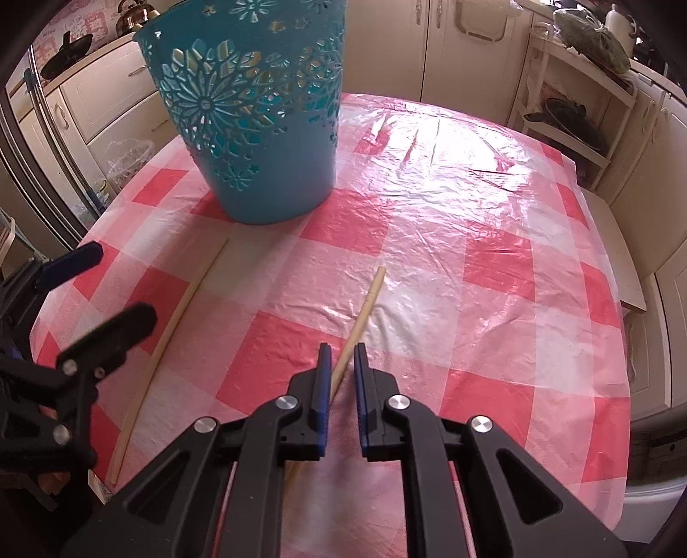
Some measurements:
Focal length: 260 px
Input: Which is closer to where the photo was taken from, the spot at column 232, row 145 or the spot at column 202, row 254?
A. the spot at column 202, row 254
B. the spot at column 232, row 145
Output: B
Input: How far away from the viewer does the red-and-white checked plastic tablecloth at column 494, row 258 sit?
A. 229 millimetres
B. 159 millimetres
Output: B
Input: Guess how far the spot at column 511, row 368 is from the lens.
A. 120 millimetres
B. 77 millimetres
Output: A
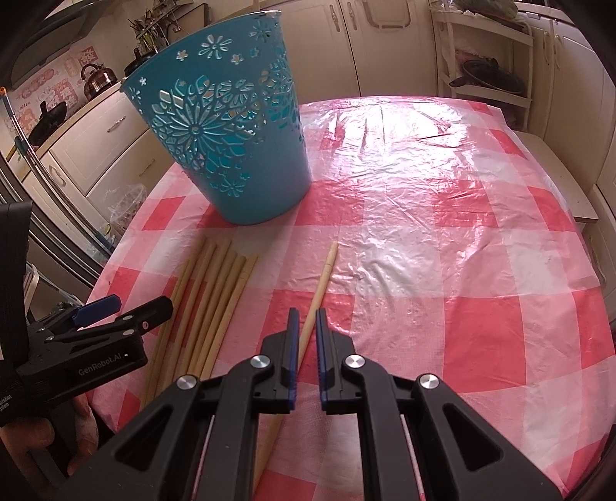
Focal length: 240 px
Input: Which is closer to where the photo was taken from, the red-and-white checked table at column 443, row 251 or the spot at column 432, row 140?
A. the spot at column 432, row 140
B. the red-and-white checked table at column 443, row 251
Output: B
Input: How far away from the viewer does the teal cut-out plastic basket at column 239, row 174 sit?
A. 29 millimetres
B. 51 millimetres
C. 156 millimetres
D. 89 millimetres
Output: C
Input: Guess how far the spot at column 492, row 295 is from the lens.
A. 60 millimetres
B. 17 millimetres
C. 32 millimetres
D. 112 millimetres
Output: D
